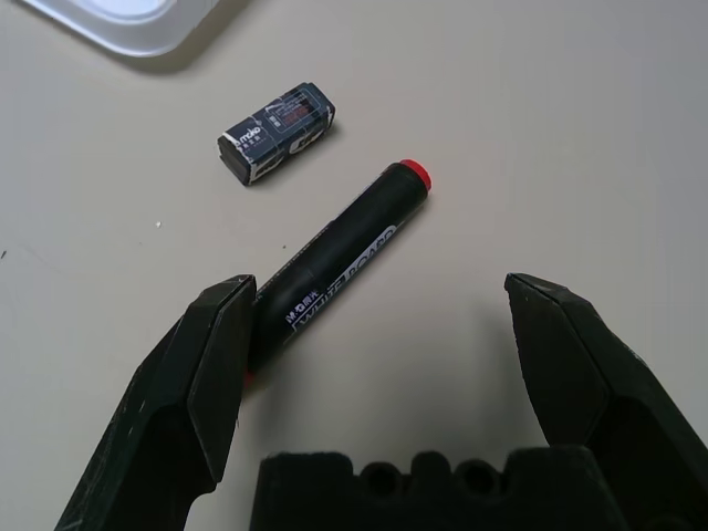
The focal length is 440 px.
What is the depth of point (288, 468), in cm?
6.0
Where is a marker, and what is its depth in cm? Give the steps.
Pixel: (332, 259)
Endpoints: (311, 241), (349, 281)
Span in pixels = sqrt((349 - 311)^2 + (281 - 241)^2) = 55 px
Actual span ≈ 1.9 cm
Distance from the camera = focal length * actual span / span in pixels = 440 * 1.9 / 55 = 15.2 cm
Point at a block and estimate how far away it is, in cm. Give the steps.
Pixel: (276, 135)
Endpoints: (226, 165), (326, 98)
Span in pixels = sqrt((326 - 226)^2 + (165 - 98)^2) = 120 px
Actual span ≈ 4.5 cm
Distance from the camera = focal length * actual span / span in pixels = 440 * 4.5 / 120 = 16.5 cm
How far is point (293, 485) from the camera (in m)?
0.058
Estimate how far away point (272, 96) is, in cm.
17.1
